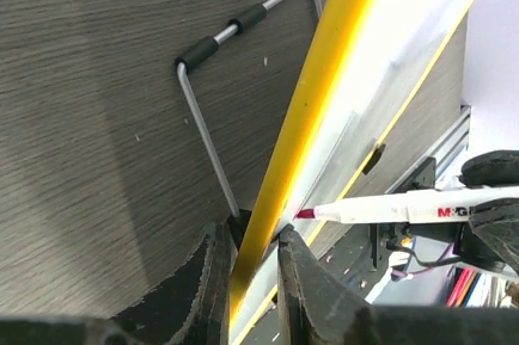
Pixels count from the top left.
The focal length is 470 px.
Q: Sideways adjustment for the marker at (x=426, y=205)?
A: Close to 5.1 cm right.
